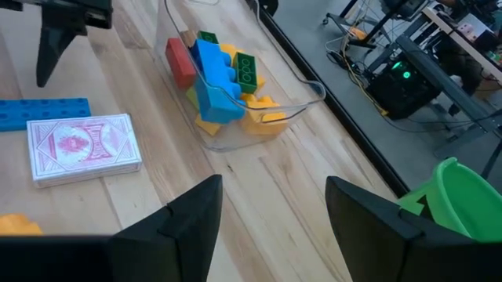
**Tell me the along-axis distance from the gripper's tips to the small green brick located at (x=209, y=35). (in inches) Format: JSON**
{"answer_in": 15.5}

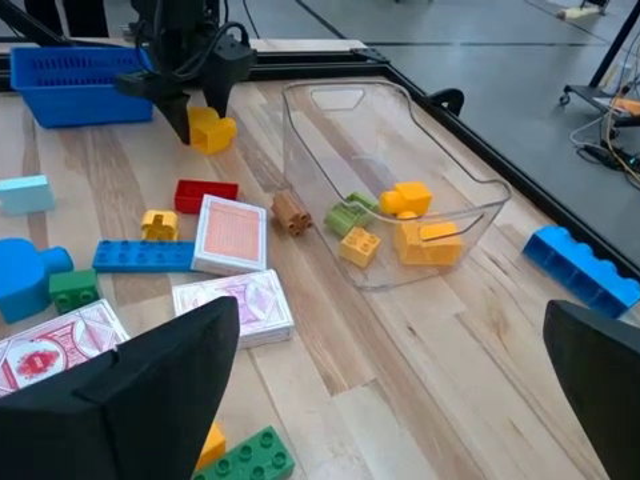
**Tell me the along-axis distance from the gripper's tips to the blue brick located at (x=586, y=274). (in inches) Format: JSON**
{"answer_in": 13.5}

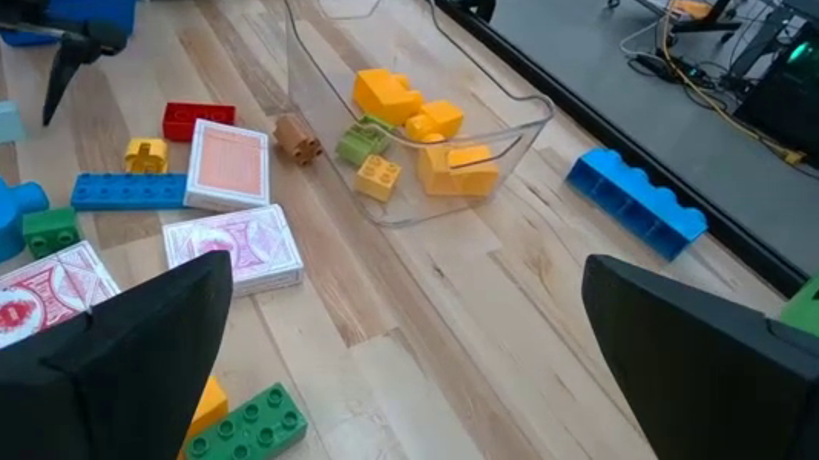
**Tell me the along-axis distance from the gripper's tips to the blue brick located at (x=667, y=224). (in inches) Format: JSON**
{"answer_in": 12.8}

